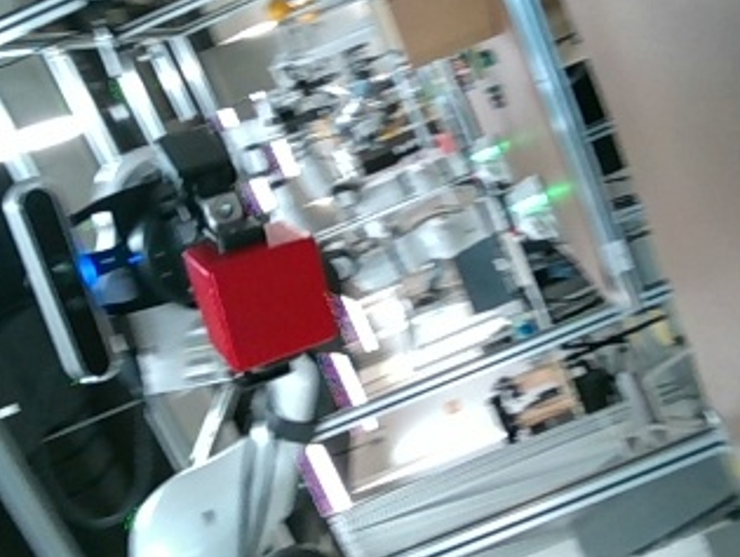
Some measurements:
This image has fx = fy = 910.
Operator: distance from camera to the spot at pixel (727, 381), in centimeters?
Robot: Approximately 135.6 centimeters.
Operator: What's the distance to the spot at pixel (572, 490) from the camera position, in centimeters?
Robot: The camera is 164.3 centimeters from the spot at pixel (572, 490).
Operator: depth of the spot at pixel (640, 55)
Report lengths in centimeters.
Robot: I'd say 110.6 centimeters.
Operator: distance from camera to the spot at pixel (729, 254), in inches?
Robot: It's roughly 42.6 inches from the lens.
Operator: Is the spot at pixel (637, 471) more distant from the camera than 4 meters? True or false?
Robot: False.
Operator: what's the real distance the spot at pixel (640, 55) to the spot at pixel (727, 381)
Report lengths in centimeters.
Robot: roughly 54.5 centimeters
